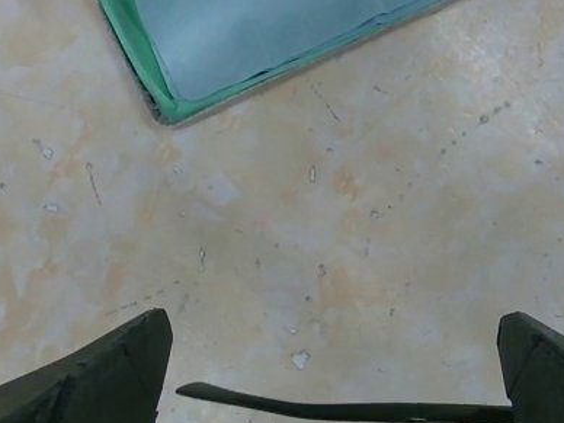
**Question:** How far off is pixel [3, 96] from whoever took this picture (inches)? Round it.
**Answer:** 10 in

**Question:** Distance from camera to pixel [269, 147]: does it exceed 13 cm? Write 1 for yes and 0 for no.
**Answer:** 1

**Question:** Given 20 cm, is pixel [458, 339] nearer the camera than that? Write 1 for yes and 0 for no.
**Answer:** 0

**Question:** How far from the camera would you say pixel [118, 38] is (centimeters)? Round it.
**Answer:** 23 cm

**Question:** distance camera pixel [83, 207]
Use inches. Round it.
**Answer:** 10 in

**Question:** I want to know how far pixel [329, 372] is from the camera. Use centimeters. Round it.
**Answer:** 26 cm

